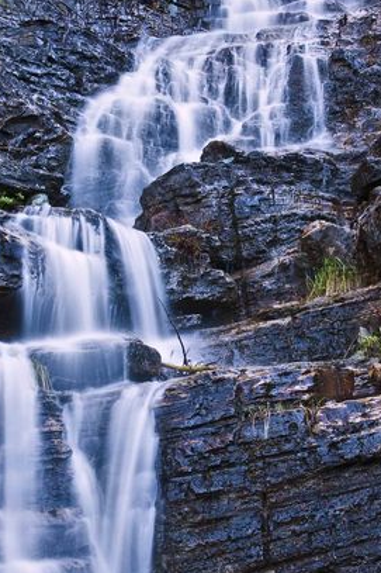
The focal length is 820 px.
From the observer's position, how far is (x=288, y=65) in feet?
53.5

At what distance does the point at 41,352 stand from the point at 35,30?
36.5 ft

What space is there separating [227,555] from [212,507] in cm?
40

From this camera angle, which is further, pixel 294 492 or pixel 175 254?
pixel 175 254

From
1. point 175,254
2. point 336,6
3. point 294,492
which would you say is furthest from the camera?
point 336,6

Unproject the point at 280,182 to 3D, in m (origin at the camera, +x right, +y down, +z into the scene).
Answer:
(1.35, -1.56, 12.39)

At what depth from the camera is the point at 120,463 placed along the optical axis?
724cm

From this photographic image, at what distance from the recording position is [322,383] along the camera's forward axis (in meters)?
7.33

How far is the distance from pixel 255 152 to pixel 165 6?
901cm

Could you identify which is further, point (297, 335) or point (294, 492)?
point (297, 335)

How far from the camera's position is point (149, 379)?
27.4ft

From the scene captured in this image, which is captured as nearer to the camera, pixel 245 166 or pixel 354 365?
pixel 354 365

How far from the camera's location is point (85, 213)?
11.1 m

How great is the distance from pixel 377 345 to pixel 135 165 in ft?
23.8

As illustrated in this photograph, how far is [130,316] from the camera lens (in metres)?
10.3

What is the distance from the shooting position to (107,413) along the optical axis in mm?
7471

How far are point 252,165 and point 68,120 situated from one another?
13.9ft

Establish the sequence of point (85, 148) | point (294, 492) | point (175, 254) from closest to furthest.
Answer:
point (294, 492)
point (175, 254)
point (85, 148)

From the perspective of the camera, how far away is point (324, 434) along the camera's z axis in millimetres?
6957

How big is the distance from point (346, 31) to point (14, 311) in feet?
36.1

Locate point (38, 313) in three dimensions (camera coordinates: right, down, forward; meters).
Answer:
(-1.81, 0.32, 9.74)

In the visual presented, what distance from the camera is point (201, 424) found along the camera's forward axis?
713cm

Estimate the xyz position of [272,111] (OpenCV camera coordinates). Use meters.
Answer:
(1.52, -3.26, 15.45)
